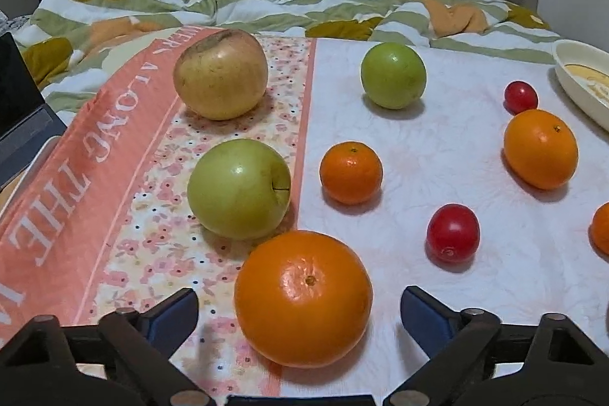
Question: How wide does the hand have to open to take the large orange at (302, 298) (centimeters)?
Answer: My estimate is 5.6 cm.

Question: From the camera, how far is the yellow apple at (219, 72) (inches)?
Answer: It's about 9.5 in away.

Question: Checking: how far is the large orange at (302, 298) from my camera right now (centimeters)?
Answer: I'd say 13.7 cm.

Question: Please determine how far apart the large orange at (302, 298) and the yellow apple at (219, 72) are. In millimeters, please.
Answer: Straight line: 173 mm.

